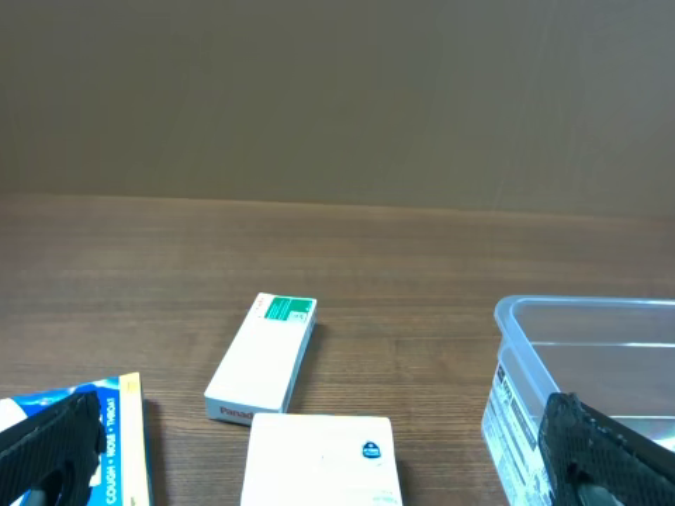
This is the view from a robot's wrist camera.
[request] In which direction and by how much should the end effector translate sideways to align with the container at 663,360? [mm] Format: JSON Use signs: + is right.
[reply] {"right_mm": 223}
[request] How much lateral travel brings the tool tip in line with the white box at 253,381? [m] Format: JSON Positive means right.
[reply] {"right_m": -0.046}
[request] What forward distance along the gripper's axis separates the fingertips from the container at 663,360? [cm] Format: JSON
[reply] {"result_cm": 16.6}
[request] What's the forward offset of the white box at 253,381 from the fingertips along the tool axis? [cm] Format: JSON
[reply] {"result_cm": 16.2}
